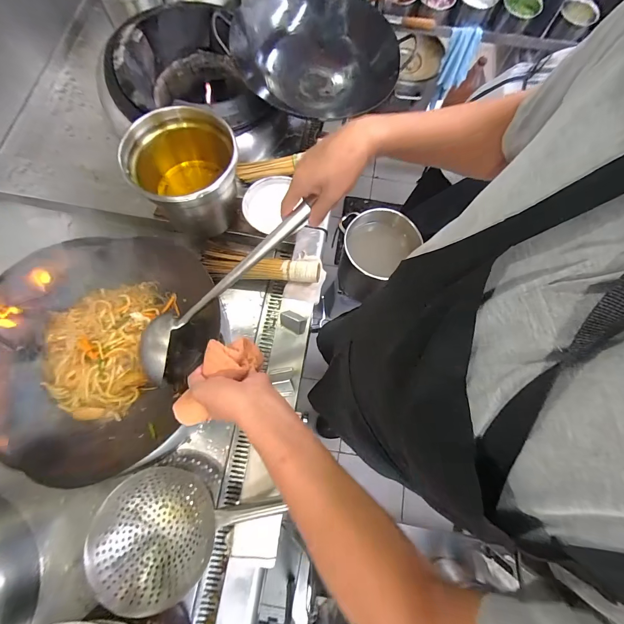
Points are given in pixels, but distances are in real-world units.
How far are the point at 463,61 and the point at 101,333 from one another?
4.569 ft

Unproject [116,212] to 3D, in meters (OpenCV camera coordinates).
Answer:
(-0.512, -0.260, 0.806)

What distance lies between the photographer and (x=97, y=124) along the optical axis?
0.906 metres

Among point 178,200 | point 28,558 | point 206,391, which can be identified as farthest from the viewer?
point 28,558

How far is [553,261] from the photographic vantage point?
183 millimetres

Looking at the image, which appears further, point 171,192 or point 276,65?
point 276,65

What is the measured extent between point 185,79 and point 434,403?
4.084 feet

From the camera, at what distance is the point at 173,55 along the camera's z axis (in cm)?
93.5

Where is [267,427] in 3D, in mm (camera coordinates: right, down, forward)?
(-49, 126, 337)

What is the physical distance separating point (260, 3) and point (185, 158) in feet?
1.534

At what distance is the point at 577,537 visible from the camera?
154 mm

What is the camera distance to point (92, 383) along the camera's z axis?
592 mm

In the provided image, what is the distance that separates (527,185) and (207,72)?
1153mm

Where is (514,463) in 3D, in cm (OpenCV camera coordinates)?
(12.3, 9.2, 18.7)

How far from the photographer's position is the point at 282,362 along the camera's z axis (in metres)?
0.716

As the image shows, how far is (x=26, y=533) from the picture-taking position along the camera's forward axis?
2.293 ft

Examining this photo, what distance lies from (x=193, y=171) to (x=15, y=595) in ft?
3.160

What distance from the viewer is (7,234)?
2.649 ft

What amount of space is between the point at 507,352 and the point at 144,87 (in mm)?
1114

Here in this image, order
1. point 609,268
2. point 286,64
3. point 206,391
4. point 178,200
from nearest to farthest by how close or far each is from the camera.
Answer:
point 609,268
point 206,391
point 178,200
point 286,64

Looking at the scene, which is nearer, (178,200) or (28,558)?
(178,200)

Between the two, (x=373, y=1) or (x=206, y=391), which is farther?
(x=373, y=1)

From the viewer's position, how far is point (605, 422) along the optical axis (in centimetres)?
14.3
